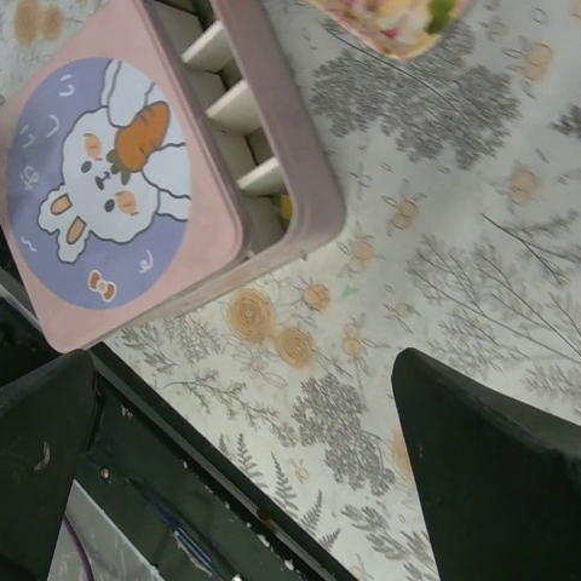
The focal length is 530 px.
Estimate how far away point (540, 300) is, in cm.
26.5
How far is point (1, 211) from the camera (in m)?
0.387
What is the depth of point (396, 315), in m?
0.312
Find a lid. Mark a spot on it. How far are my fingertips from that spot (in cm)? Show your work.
Where the fingertips would meet: at (243, 360), depth ≈ 14.9 cm
Lid: at (110, 187), depth ≈ 33.9 cm
Ahead = object depth - fingertip depth = 33.9 - 14.9 = 19.0 cm
Right of the fingertips ≈ -8.7 cm
Down from the fingertips ≈ -8.9 cm
Distance = √(ahead² + right² + down²) = √(19.0² + (-8.7)² + (-8.9)²) = 22.7 cm
